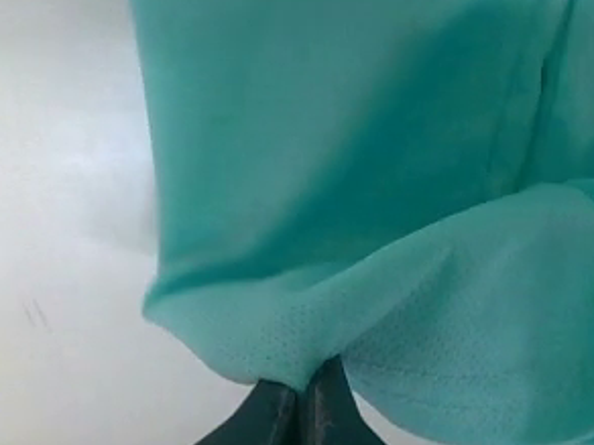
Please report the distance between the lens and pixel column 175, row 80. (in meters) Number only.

0.202

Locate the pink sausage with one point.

no pink sausage visible

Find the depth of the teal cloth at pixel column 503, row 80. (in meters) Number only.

0.214

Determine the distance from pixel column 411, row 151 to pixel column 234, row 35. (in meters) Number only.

0.057

